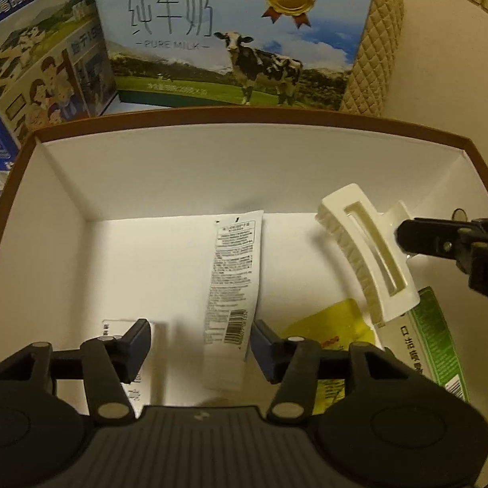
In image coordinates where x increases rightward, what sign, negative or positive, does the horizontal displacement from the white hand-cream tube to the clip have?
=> positive
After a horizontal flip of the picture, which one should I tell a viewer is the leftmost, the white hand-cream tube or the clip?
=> the clip
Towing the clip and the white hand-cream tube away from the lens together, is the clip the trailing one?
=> yes
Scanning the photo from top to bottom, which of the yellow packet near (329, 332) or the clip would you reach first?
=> the clip
